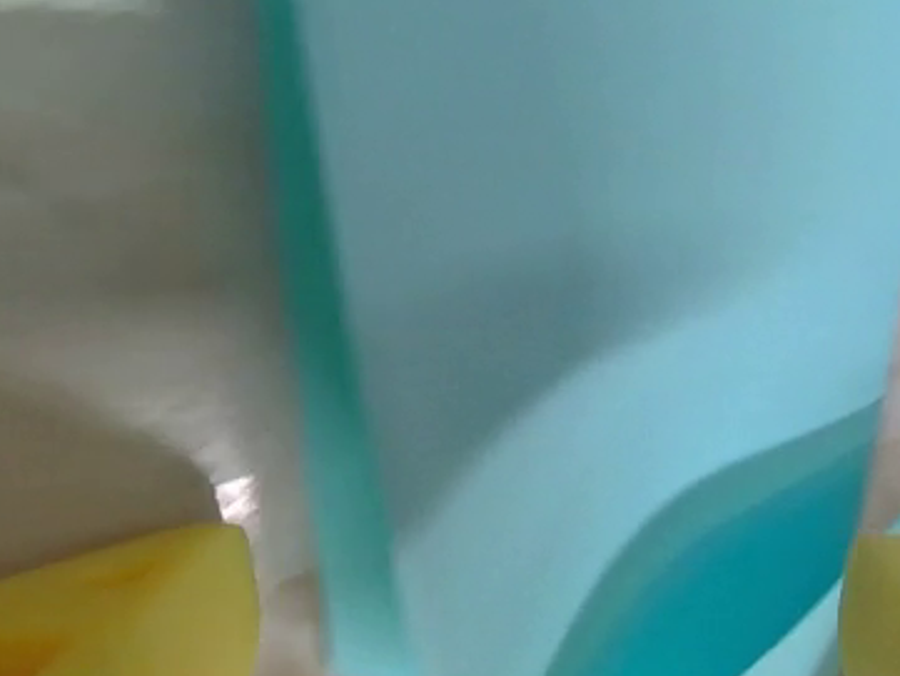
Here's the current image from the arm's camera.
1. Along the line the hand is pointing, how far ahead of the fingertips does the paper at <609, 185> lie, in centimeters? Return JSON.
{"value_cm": 3}
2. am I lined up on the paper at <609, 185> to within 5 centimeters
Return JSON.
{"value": true}
